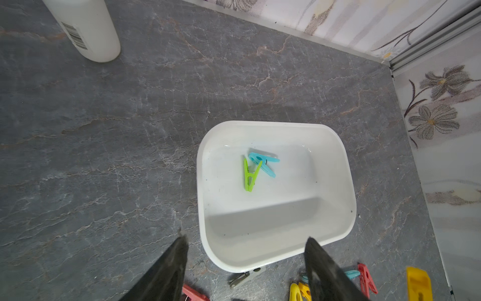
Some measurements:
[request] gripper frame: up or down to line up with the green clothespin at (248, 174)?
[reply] Down.
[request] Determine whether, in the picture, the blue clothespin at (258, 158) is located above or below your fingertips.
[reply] Above.
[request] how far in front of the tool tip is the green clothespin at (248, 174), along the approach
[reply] Approx. 153 mm.
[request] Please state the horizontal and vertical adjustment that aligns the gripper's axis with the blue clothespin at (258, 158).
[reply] Right by 24 mm and down by 51 mm.
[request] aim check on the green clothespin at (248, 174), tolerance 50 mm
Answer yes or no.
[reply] No.
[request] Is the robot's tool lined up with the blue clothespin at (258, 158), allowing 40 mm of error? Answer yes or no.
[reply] No.
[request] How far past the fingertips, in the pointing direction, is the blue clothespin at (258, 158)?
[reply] Approx. 180 mm.
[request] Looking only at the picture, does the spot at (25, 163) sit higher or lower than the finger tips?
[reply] Higher.
